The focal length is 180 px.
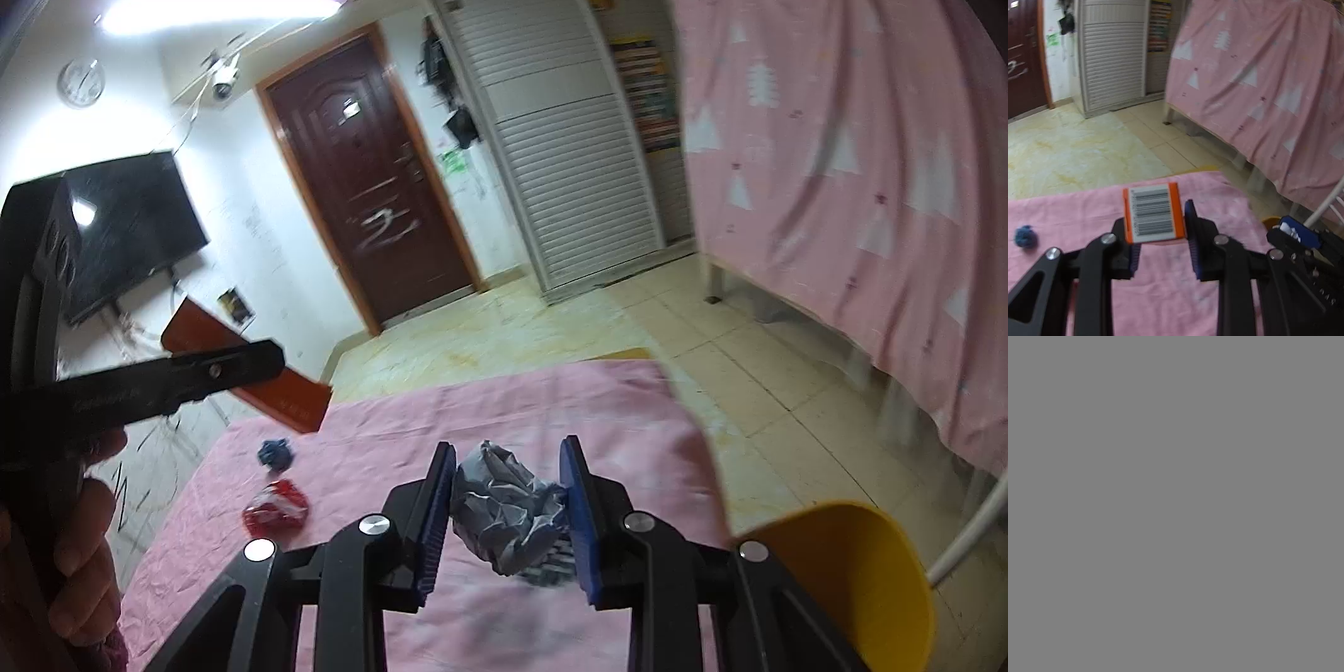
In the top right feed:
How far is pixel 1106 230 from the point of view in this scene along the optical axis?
24.3 cm

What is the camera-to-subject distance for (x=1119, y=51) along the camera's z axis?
5.116ft

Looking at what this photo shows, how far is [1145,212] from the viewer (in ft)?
0.26

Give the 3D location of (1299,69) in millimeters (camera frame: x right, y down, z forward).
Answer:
(794, -606, 850)

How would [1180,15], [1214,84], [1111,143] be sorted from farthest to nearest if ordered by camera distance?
[1180,15] > [1111,143] > [1214,84]

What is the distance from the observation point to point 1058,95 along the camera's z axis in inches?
75.34

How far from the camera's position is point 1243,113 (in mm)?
1216

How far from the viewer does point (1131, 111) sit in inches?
79.24

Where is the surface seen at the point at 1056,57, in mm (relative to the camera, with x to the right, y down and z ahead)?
(-1406, -1311, 1563)

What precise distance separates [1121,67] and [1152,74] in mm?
482

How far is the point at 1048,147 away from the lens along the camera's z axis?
4.646 feet

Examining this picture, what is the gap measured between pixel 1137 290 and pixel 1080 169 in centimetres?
132.1

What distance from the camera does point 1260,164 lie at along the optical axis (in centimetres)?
119.0

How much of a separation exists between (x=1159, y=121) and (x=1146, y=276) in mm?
1828

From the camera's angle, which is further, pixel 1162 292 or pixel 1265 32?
pixel 1265 32

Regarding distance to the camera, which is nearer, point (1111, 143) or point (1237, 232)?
point (1237, 232)

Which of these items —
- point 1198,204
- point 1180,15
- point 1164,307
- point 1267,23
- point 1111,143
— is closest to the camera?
point 1164,307

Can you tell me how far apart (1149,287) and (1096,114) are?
79.49 inches

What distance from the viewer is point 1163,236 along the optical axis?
7.1 centimetres

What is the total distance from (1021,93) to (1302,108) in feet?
9.15

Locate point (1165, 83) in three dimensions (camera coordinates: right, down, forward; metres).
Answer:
(-0.135, -1.130, 2.289)

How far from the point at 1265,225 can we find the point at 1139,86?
2.05 metres

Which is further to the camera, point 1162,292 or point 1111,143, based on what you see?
point 1111,143
